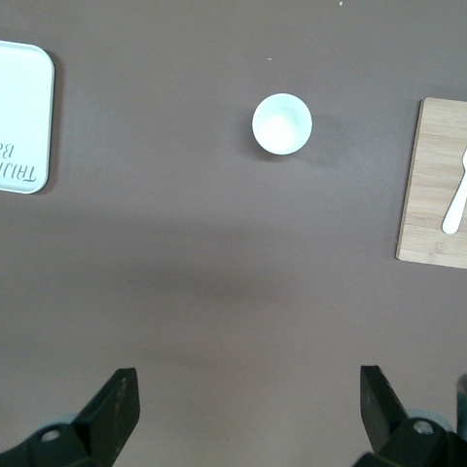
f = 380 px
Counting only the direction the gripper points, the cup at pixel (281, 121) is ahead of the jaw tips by 38 cm.
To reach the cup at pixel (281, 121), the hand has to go right.
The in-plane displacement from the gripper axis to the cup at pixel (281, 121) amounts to 3 cm right and 17 cm up.
